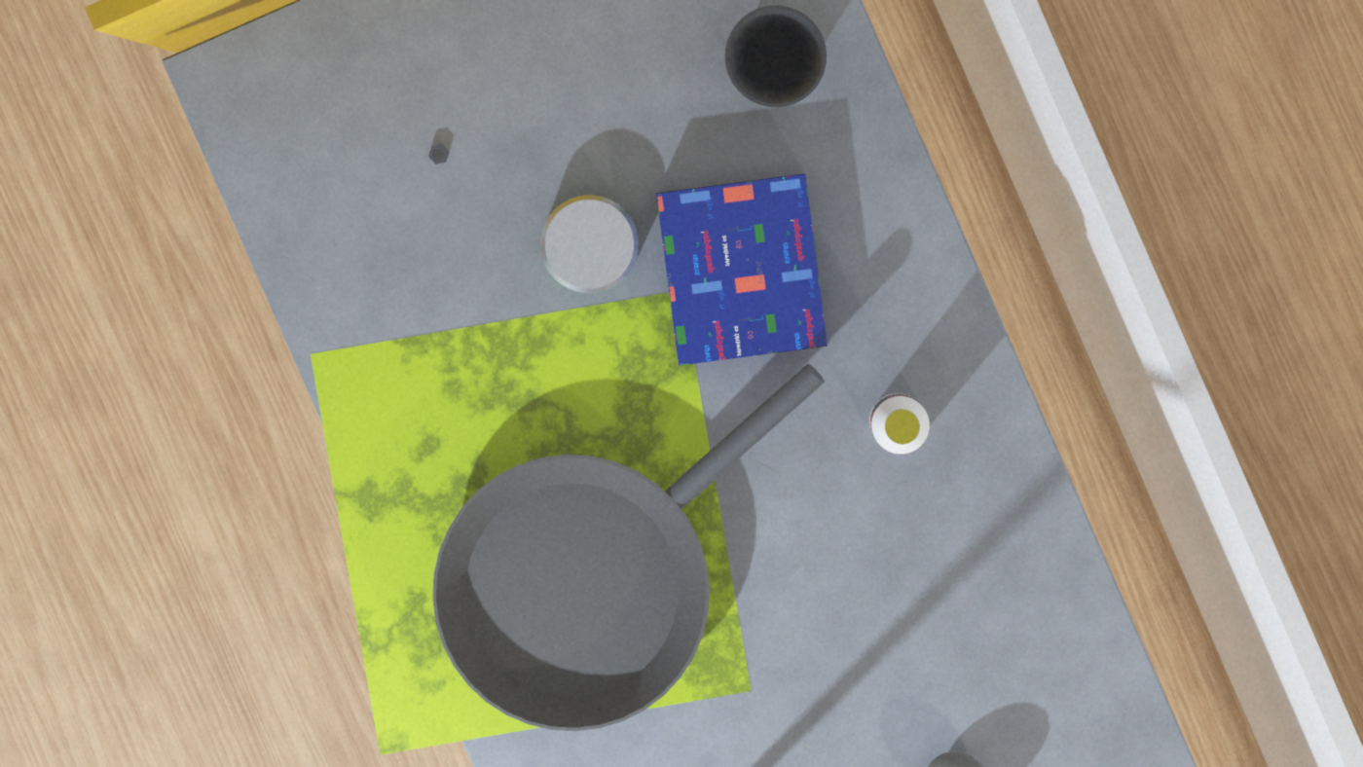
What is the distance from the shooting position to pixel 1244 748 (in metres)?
5.768

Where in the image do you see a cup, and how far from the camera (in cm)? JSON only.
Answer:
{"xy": [775, 55], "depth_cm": 489.9}

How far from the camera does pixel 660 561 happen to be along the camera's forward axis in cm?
491.4

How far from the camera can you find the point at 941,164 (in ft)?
18.861

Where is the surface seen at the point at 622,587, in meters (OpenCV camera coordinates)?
(-0.051, 0.178, 4.915)

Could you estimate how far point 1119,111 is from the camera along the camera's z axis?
5.747 metres

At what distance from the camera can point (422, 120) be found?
4.906 meters

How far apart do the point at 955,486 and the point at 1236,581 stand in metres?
0.277

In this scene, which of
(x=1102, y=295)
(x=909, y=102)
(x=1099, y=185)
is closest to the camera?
(x=1099, y=185)

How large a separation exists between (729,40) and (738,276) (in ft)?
0.702

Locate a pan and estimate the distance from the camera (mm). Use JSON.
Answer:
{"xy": [584, 580], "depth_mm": 4914}

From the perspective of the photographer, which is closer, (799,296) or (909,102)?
(799,296)

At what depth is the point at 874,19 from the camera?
574.4 cm

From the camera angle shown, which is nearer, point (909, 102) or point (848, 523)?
point (848, 523)

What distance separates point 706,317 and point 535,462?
194 millimetres

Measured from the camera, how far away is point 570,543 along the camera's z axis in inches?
193.44

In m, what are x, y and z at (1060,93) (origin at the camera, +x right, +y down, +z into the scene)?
(0.312, -0.238, 4.636)

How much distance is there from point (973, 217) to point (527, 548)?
993 millimetres

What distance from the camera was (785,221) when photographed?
487.1 centimetres
